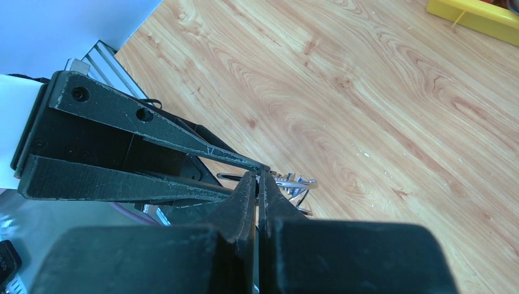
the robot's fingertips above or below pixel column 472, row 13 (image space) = below
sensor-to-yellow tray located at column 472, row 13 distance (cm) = 36.7
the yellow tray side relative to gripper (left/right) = right
